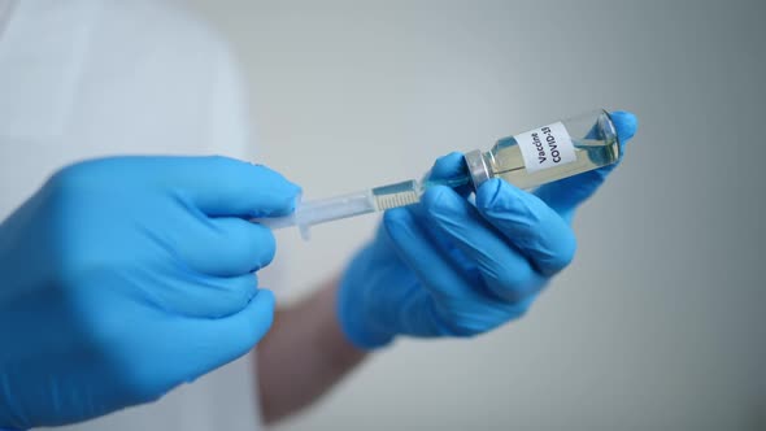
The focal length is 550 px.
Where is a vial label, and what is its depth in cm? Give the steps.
Location: (545, 147)
Opposite edges: (521, 149), (573, 144)
Size in the image = √((573 − 521)² + (149 − 144)²) = 52 px
True size ≈ 1.8 cm
Depth = focal length × true size ÷ size in the image = 550 × 1.8 ÷ 52 = 19.0 cm
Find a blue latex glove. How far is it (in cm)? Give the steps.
Location: (462, 257)
Opposite edges: (340, 322), (634, 133)
Size in the image = √((634 − 340)² + (322 − 133)²) = 350 px
True size ≈ 14.4 cm
Depth = focal length × true size ÷ size in the image = 550 × 14.4 ÷ 350 = 22.6 cm
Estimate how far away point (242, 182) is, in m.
0.19
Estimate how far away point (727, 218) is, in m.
0.28
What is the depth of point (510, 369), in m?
0.33
